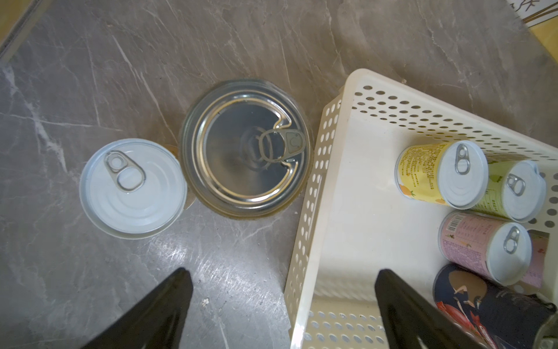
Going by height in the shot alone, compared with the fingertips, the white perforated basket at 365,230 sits higher.
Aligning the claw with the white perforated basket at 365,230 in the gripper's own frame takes 11.8 centimeters right and 10.6 centimeters down.
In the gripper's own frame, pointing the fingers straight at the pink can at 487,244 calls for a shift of 26.0 centimeters right and 10.1 centimeters down.
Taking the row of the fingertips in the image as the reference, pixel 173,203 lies above it.
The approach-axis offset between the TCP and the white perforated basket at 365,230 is 14.3 centimeters.
